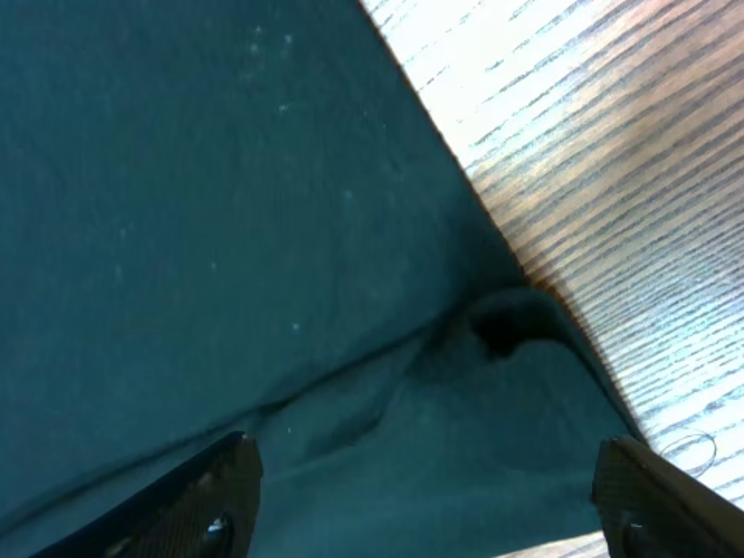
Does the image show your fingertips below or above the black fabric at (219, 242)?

Below

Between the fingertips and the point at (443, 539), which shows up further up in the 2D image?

The fingertips

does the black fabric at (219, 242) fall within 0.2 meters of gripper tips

Yes

